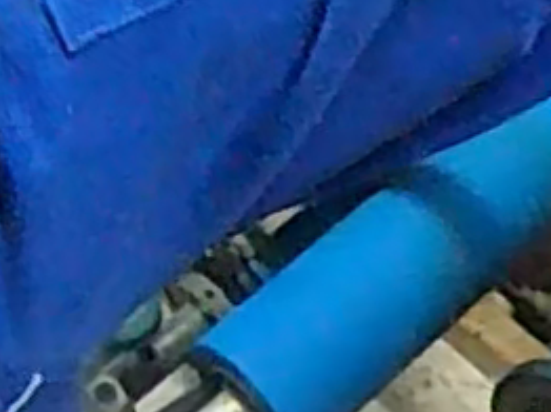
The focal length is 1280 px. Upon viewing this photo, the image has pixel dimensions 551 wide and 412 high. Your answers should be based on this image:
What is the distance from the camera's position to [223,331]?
629 millimetres

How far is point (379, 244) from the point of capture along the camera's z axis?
25.96 inches

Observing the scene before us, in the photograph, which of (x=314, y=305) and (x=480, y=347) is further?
(x=480, y=347)

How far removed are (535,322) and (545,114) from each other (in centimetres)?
31.6

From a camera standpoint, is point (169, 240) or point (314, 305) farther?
point (314, 305)

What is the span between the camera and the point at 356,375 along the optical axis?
65.3 centimetres

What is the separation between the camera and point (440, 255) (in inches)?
26.24

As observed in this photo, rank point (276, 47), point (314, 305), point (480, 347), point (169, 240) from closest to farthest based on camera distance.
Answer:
point (276, 47) → point (169, 240) → point (314, 305) → point (480, 347)

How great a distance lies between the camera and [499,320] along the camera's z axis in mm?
1002

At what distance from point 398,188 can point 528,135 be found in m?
0.074

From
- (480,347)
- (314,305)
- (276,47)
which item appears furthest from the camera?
(480,347)

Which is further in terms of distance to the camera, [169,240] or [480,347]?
[480,347]

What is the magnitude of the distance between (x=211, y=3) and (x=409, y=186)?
1.336ft

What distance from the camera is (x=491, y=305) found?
3.291 feet

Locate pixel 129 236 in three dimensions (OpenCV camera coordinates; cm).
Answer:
(-3.5, 0.7, 30.3)

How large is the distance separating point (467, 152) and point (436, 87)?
347mm

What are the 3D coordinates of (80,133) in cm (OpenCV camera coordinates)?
(-4.1, -1.5, 26.8)

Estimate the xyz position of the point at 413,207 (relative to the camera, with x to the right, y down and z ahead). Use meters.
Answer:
(0.071, 0.000, 0.663)

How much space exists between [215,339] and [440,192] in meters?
0.141

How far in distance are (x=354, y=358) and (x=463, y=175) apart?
0.110 metres

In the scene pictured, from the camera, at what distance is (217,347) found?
2.053 ft

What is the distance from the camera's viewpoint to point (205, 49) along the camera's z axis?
27.3 cm

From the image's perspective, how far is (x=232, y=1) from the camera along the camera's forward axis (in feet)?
0.881
